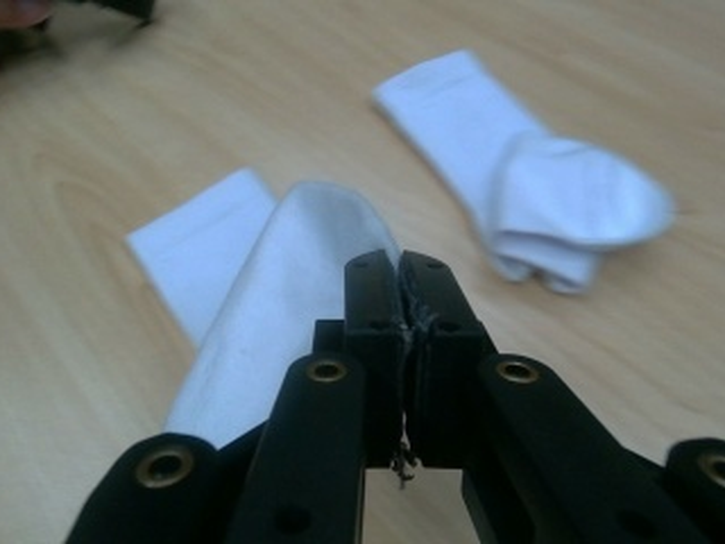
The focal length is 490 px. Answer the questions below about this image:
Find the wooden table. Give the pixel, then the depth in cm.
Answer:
[35, 341], 21.3 cm

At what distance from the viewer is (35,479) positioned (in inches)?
7.27

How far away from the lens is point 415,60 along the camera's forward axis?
31.4 centimetres

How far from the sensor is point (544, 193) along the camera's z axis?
0.23 metres

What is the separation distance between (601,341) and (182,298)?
188mm

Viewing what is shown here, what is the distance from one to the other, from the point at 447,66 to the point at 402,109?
0.165ft

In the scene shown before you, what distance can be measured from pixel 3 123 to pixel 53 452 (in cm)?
20.8

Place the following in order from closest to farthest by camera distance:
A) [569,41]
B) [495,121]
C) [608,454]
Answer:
[608,454] → [495,121] → [569,41]

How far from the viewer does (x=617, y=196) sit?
0.740 ft

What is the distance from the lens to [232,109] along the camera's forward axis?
29.1 centimetres

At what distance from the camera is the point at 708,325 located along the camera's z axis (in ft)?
0.73

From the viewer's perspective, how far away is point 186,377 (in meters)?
0.19

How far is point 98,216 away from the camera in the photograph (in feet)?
0.82

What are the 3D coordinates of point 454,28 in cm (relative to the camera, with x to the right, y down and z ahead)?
(6.1, -16.3, 33.1)

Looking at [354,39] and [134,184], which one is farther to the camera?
[354,39]

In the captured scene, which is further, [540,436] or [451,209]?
[451,209]

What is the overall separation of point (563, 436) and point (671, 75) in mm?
327

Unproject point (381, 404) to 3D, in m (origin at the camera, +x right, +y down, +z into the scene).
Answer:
(0.003, 0.022, 0.082)
